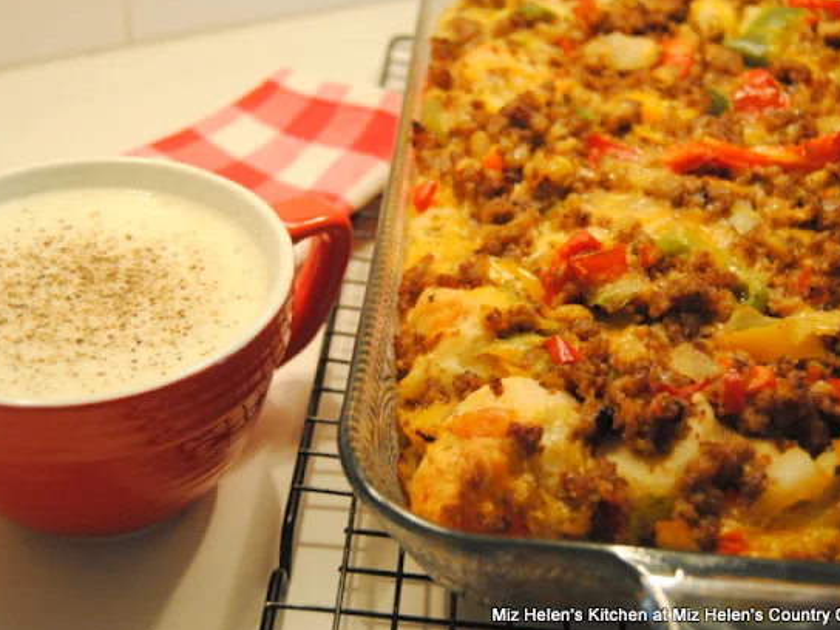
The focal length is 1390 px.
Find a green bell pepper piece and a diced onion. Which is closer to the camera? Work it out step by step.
Green bell pepper piece: pixel (721, 257), depth ≈ 44.0 cm
Diced onion: pixel (792, 480), depth ≈ 37.2 cm
Comparison: 37.2 < 44.0
Closer to the camera: diced onion
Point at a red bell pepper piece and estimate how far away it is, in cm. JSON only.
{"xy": [765, 155], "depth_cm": 48.7}
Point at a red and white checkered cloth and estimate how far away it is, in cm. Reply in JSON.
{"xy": [294, 141], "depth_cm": 59.3}
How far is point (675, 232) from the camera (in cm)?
44.4
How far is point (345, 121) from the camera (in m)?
0.606
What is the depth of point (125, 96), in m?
0.662
